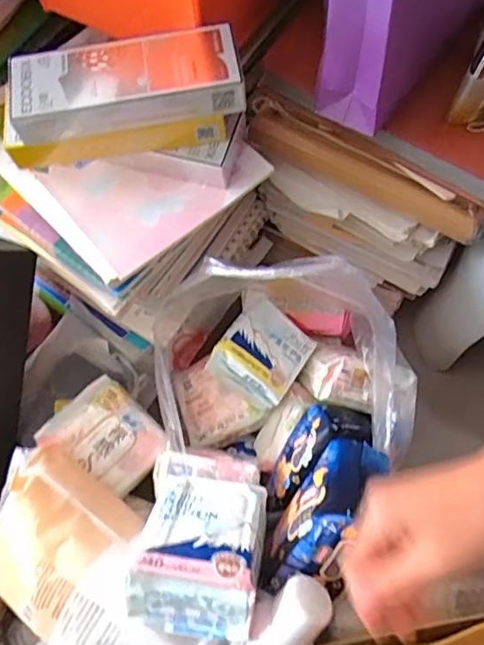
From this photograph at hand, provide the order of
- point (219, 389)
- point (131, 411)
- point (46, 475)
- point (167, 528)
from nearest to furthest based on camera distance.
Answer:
point (167, 528) < point (46, 475) < point (131, 411) < point (219, 389)

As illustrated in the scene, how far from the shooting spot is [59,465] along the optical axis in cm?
51.0

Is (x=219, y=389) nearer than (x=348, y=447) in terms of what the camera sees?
No

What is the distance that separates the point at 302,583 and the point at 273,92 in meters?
0.424

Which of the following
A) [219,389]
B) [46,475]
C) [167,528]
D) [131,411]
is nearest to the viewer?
[167,528]

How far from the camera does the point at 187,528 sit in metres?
0.453

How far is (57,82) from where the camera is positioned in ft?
1.402

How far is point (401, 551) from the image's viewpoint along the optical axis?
0.329 meters

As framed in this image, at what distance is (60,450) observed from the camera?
0.525 meters

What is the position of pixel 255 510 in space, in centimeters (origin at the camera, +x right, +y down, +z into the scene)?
(1.2, 16.6, 48.1)

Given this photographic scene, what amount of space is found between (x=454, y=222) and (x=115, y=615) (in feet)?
1.494

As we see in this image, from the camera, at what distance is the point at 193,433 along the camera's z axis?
640 millimetres

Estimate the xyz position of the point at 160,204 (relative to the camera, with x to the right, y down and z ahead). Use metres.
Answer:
(-0.074, -0.107, 0.491)

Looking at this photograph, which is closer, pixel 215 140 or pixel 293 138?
pixel 215 140

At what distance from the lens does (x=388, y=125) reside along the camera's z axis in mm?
454

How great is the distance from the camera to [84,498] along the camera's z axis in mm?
497

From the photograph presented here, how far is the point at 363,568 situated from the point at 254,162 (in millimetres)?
352

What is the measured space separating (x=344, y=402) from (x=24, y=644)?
426mm

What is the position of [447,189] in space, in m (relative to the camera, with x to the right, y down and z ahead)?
(0.184, -0.119, 0.477)

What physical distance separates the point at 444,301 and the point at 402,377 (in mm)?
134

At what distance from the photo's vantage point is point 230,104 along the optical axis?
438mm

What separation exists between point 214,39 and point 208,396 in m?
0.372

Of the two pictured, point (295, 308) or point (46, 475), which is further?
point (295, 308)
